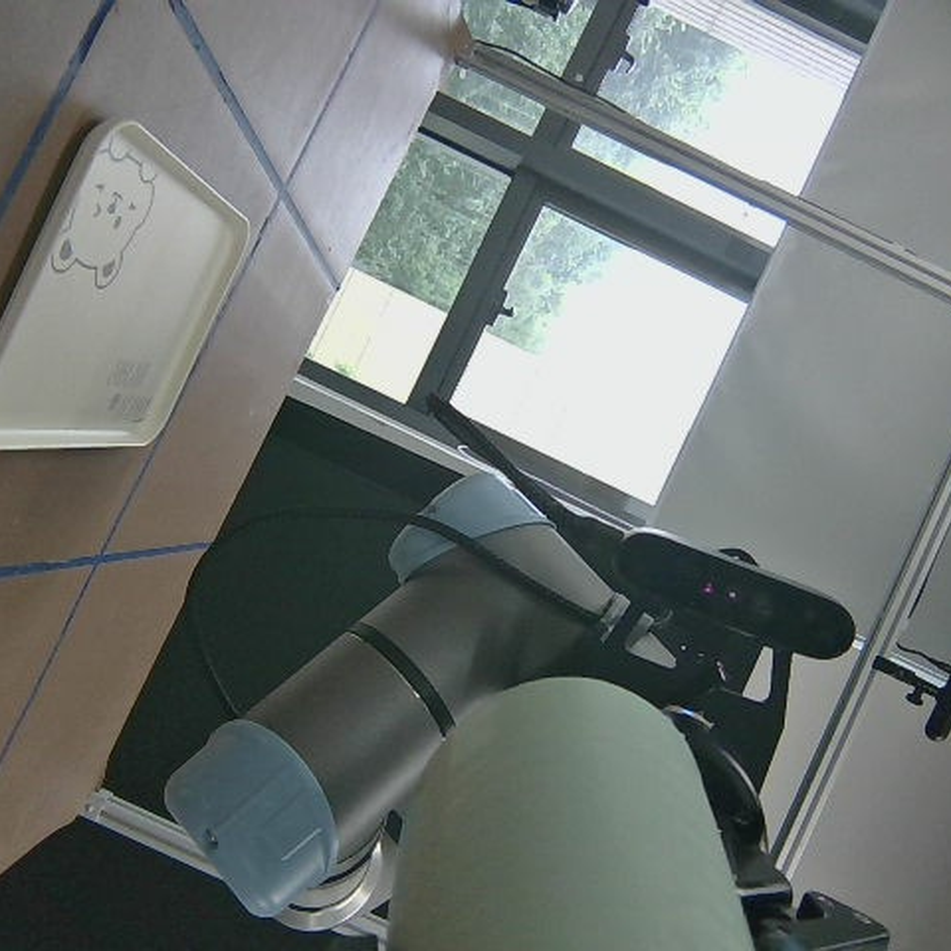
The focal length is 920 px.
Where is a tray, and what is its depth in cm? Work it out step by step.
Position in the image: (131, 268)
Edge pixels: (46, 447), (181, 162)
Apparent size = √((181 − 46)² + (447 − 162)²) = 315 px
Physical size ≈ 22.4 cm
Distance from the camera = focal length × physical size ÷ apparent size = 920 × 22.4 ÷ 315 = 65.4 cm
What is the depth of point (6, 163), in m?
0.482
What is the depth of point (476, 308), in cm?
276.4
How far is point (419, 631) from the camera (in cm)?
41.7
